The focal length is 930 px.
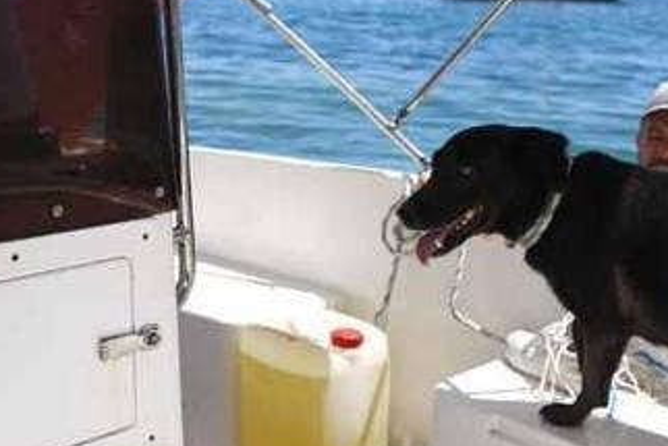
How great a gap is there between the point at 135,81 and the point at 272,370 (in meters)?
1.29

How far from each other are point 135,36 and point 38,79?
0.66ft

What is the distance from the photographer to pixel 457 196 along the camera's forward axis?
7.85 feet

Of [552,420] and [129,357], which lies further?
[552,420]

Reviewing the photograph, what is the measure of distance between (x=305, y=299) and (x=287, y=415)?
0.47 m

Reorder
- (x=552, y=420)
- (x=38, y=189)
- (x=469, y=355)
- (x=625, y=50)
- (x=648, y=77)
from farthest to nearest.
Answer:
(x=625, y=50) → (x=648, y=77) → (x=469, y=355) → (x=552, y=420) → (x=38, y=189)

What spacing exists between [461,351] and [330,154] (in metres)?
8.86

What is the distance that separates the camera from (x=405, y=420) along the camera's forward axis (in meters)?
3.17

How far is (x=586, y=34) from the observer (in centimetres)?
2699

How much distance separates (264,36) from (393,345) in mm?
17983

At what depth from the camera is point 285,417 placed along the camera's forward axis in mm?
2768

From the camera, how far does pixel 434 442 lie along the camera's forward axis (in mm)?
2468

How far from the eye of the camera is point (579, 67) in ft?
63.4

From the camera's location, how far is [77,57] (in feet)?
5.33

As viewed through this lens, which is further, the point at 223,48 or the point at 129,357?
the point at 223,48

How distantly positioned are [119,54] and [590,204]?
3.91 feet

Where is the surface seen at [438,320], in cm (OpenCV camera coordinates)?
(35, 33, 308)

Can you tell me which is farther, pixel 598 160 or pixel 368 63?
pixel 368 63

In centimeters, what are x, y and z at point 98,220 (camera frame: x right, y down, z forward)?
(-41, 0, 165)

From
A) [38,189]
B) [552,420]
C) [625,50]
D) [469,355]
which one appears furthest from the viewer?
[625,50]

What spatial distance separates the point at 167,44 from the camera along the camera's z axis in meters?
1.72

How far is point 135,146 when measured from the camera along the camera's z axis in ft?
5.62

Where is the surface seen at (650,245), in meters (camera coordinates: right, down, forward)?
(0.74, 0.06, 2.19)
